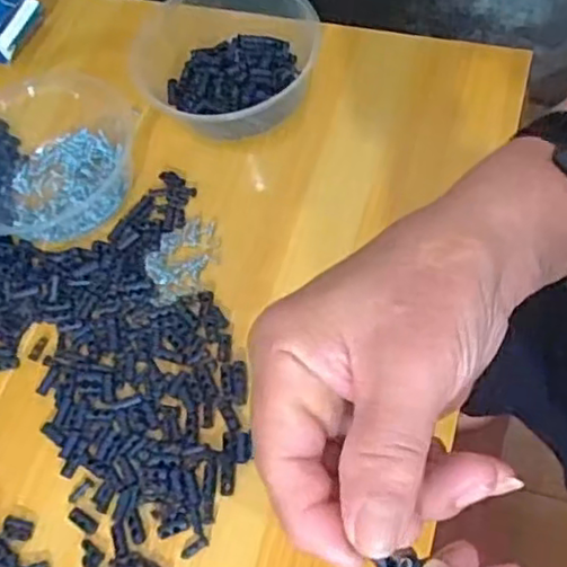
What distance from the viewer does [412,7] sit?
39.86 inches

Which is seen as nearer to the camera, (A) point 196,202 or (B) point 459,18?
(A) point 196,202

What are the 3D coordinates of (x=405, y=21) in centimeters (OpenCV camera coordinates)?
(18.1, -38.7, 103.9)

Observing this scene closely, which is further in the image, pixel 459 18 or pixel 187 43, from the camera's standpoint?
pixel 459 18

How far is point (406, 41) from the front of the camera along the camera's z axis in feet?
1.93

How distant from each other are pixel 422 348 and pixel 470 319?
2.0cm

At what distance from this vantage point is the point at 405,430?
22.3 centimetres

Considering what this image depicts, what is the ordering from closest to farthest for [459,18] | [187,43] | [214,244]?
[214,244], [187,43], [459,18]

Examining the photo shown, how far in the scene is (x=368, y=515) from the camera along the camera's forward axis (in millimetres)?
223

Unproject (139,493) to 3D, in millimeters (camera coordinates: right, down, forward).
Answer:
(-84, 125, 468)

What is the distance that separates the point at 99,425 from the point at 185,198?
171mm

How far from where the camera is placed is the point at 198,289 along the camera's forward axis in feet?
1.70

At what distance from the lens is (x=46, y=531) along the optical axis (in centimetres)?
47.0

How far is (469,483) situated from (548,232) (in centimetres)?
9.6

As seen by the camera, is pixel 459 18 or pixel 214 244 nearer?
pixel 214 244

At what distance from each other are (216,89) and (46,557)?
0.34 meters

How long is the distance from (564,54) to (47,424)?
2.922ft

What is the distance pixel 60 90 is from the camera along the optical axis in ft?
1.79

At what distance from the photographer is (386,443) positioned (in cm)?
22.3

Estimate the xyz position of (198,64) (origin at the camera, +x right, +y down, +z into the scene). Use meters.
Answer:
(-0.066, -0.177, 0.590)

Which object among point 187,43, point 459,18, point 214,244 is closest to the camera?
point 214,244

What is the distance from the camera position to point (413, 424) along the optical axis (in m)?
0.22

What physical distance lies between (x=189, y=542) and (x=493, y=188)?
0.30 metres
